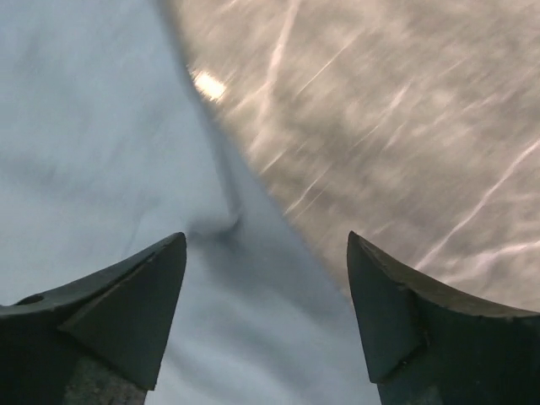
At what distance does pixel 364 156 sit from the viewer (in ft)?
0.56

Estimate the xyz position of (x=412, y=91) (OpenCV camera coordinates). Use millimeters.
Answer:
(68, -55, 166)

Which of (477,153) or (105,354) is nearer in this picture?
(105,354)

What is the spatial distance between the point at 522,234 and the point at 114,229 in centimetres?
22.2

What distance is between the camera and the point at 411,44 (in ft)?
0.53

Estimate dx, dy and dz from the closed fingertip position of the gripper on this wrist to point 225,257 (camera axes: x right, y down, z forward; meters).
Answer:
(-0.021, 0.011, 0.023)

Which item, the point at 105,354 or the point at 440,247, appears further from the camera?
the point at 440,247

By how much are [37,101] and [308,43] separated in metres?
0.13

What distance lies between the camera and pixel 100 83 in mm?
150

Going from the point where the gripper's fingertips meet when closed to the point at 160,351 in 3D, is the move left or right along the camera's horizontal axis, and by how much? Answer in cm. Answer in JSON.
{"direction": "left", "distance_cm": 3.6}

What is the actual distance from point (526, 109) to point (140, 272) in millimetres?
199

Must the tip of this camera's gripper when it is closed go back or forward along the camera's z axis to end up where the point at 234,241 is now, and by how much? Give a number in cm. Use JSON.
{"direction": "forward", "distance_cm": 2.1}

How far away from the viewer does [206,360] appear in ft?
0.61

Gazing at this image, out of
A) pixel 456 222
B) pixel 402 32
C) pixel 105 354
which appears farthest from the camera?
pixel 456 222

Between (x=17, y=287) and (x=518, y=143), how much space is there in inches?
10.77

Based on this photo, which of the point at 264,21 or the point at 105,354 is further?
the point at 264,21

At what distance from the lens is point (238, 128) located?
0.542 ft

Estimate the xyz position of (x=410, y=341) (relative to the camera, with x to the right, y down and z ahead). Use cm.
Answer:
(3.2, 3.3, 7.8)

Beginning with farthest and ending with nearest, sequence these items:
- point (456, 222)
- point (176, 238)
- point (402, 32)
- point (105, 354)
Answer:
point (456, 222)
point (402, 32)
point (176, 238)
point (105, 354)

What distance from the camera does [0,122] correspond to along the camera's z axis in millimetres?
150

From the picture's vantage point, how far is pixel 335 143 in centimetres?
17.0

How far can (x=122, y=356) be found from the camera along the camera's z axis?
0.09 meters

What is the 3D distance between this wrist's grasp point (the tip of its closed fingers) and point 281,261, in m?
0.03

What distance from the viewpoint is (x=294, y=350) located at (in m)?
0.19

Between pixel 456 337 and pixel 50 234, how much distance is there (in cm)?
17.9

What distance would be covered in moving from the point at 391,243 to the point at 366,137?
0.06m

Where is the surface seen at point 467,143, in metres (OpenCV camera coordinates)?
(0.100, -0.030, 0.174)
